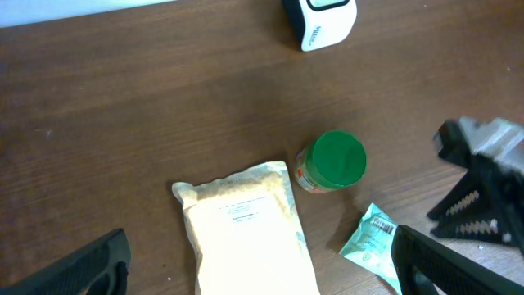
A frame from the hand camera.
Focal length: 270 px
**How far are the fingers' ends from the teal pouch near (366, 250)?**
approx 28.0 cm

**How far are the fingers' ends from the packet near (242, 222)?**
approx 23.7 cm

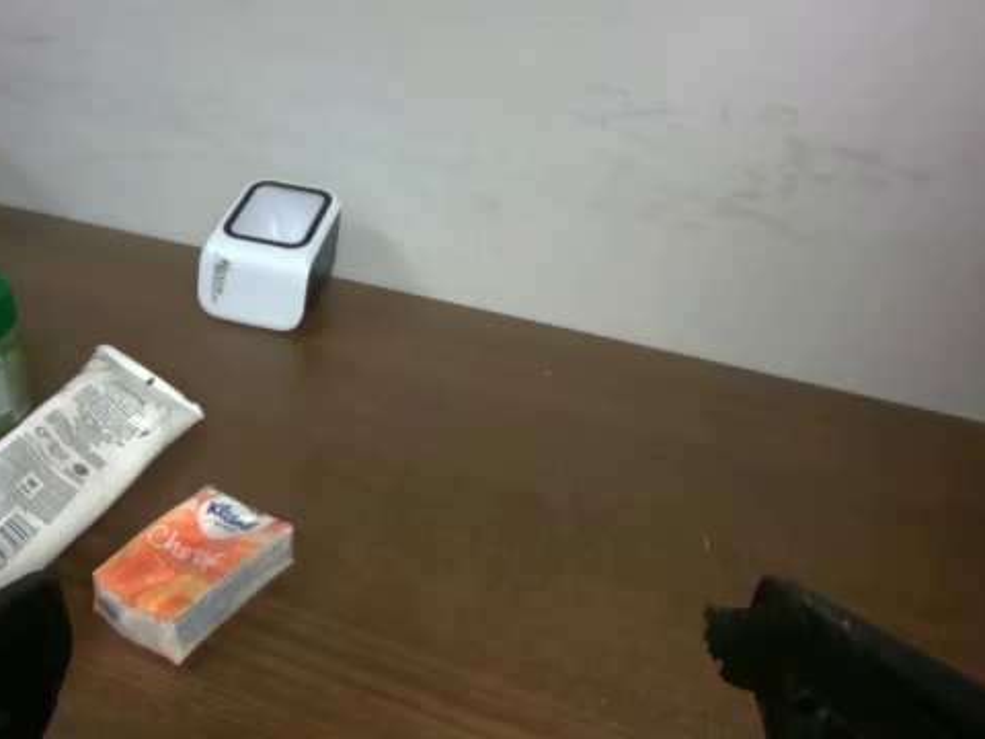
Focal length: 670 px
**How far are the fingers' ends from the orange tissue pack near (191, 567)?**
approx 21.3 cm

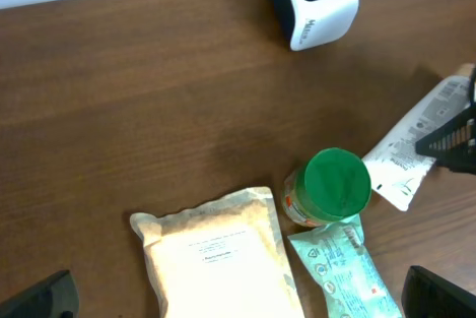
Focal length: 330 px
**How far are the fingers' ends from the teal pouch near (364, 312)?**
approx 27.7 cm

